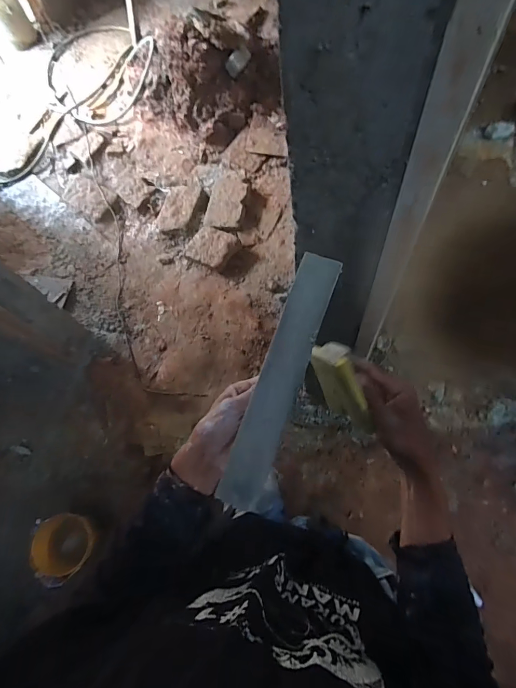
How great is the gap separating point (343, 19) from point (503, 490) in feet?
4.791

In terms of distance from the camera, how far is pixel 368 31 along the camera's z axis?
0.333 meters

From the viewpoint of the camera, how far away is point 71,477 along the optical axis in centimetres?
151.5

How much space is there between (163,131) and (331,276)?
2384mm

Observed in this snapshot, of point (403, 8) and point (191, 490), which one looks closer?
point (403, 8)

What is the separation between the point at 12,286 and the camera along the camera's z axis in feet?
4.477

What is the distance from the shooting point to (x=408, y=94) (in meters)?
0.372

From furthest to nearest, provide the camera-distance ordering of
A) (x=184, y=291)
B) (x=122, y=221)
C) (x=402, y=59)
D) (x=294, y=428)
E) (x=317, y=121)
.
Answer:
1. (x=122, y=221)
2. (x=184, y=291)
3. (x=294, y=428)
4. (x=317, y=121)
5. (x=402, y=59)

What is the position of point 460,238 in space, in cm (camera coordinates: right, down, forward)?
(109.8, -57.4, 204.4)

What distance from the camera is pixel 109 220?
7.026ft

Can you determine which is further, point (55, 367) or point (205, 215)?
point (205, 215)

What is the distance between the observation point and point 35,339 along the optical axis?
1.480 meters

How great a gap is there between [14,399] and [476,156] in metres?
2.465

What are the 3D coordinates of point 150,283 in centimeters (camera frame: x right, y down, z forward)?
(-55.4, -31.5, 194.6)

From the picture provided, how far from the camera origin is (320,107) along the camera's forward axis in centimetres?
40.2

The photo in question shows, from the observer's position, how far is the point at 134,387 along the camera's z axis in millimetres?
1649

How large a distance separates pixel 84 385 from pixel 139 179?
1288 mm

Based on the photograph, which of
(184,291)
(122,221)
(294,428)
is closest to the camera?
(294,428)

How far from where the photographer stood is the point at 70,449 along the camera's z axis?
61.69 inches

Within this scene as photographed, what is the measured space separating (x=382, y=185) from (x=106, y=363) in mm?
1524

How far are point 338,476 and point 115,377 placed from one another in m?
1.035

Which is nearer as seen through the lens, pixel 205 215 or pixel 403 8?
pixel 403 8

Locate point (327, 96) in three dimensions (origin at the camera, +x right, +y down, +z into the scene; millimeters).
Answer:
(73, -258, 392)
